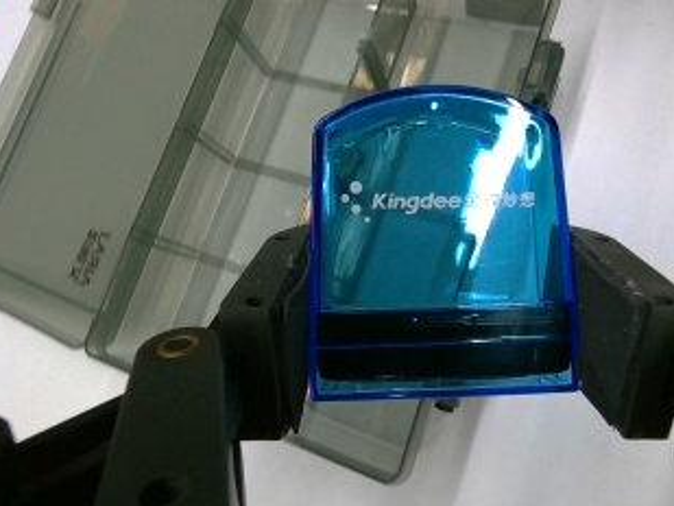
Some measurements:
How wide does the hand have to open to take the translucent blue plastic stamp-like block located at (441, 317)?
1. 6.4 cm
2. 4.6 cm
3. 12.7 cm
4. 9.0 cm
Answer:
2
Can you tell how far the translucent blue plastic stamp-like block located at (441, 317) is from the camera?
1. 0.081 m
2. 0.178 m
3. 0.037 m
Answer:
1
